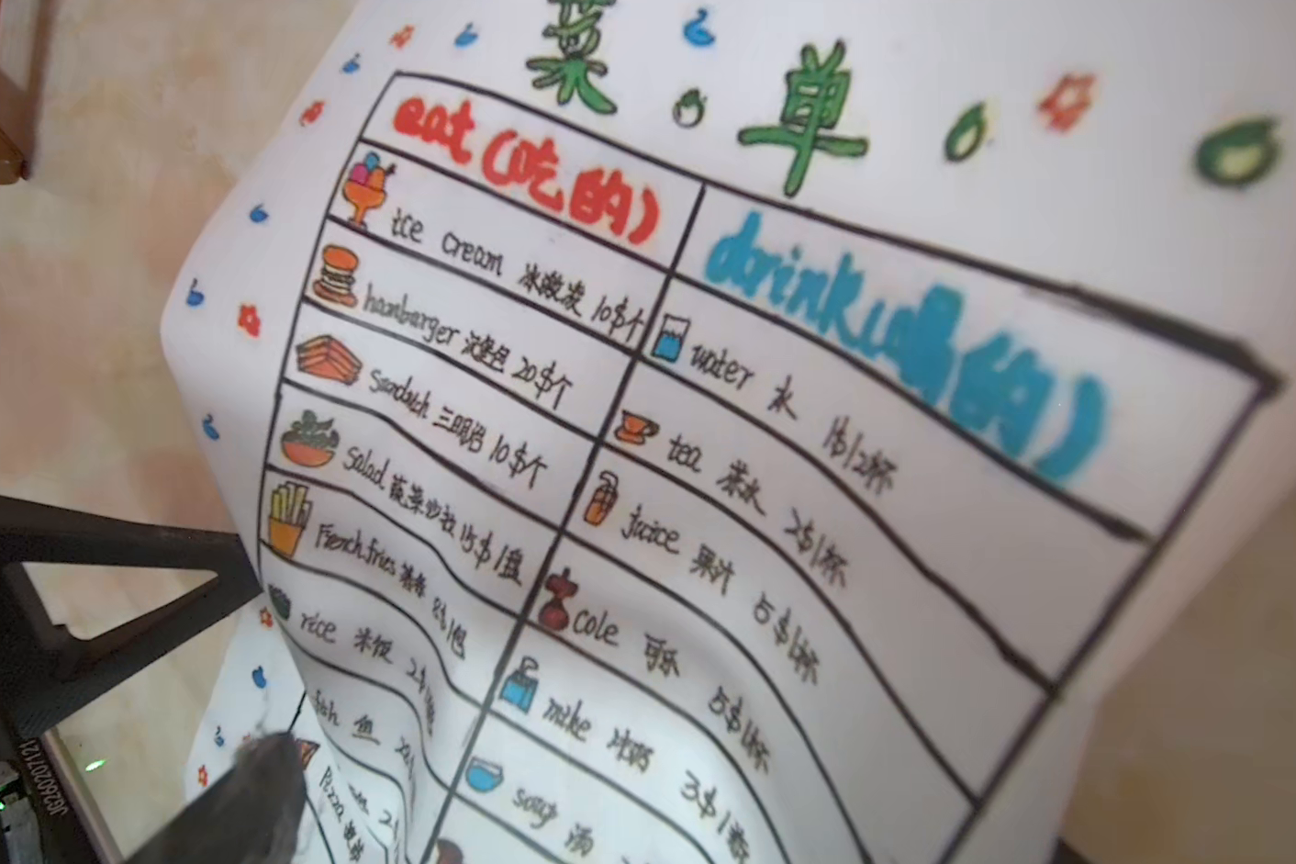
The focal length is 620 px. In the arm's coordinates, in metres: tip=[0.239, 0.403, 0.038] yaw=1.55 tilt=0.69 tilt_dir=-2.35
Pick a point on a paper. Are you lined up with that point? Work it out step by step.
Paper: at (799, 273)
Spot straight below the gripper: (636, 730)
Error right in the picture ≈ 0.024 m
Error up in the picture ≈ 0.073 m
Picture right, in the arm's axes = (cos(yaw), sin(yaw)) = (cos(1.55), sin(1.55)) = (0.021, 1.000)
Picture up, in the arm's axes = (-sin(yaw), cos(yaw)) = (-1.000, 0.021)
Move = error right · picture right + error up · picture up = 0.024 · (0.021, 1.000) + 0.073 · (-1.000, 0.021) = (-0.072, 0.026) m
New position = tip + move = (0.239, 0.403) + (-0.072, 0.026) = (0.167, 0.429) m
Distance to move = √((-0.072)² + 0.026²) = 0.077 m
Lined up (within 0.02 m)? 0.077 ≥ 0.02, so no
